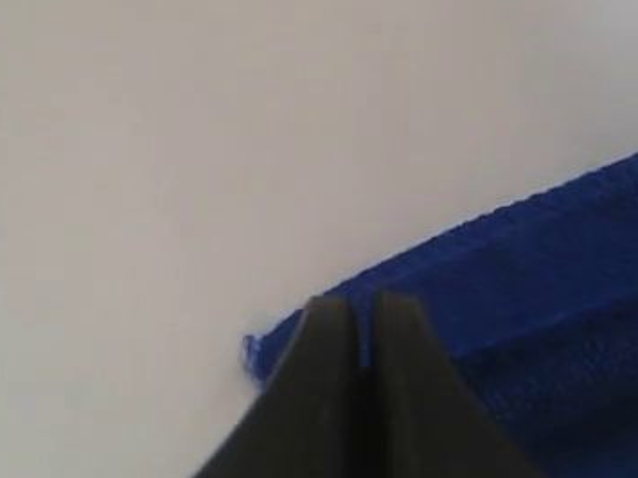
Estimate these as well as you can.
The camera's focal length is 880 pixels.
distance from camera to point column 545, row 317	21.2 cm.
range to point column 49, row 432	22.4 cm.
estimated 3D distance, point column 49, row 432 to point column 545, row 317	12.2 cm.
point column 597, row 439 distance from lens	20.7 cm.
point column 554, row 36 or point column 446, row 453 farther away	Point column 554, row 36.
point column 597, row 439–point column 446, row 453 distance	13.8 cm.
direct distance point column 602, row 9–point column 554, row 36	1.6 cm.
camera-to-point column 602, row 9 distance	24.1 cm.
